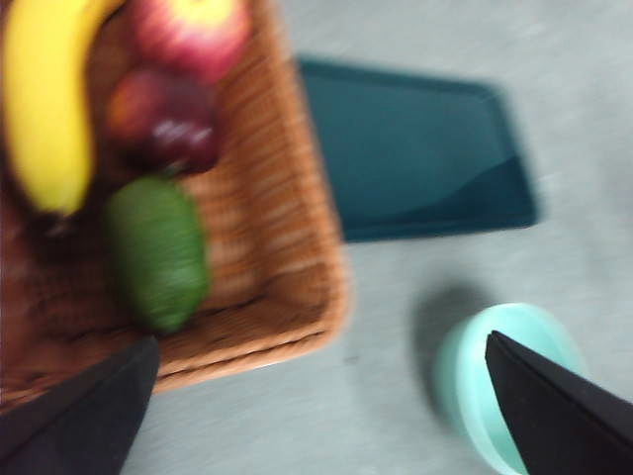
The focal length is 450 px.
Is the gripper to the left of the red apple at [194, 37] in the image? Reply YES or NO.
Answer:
NO
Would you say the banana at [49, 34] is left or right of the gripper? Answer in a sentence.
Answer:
For alignment with the banana at [49, 34], the direction of travel is left.
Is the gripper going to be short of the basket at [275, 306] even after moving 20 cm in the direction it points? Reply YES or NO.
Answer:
NO
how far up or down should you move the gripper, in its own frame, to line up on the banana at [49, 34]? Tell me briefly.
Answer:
Shift 8.9 cm up.
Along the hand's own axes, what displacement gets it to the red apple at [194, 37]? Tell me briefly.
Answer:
It's 7.7 cm left, 8.9 cm up and 18.5 cm forward.
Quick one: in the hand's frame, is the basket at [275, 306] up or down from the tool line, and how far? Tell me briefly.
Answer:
It's 6.8 cm down in the gripper's frame.
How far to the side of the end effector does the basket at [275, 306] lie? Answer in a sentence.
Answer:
Centering the tool tip on the basket at [275, 306] calls for a sideways translation of 3.2 cm left.
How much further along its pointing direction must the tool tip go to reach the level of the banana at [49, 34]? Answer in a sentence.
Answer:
Ignoring sideways offset, the banana at [49, 34] is ahead of the fingertips along the tool axis by 16.5 cm.
